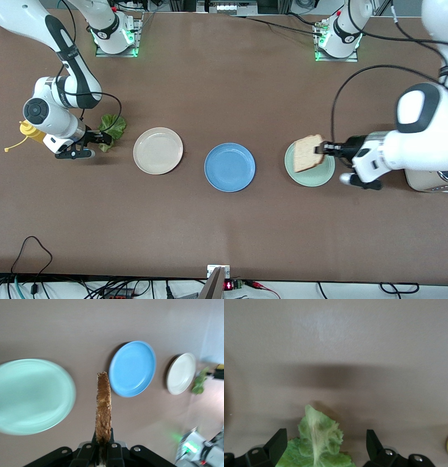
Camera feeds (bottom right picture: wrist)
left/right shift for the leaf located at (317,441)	1.4 cm to the left
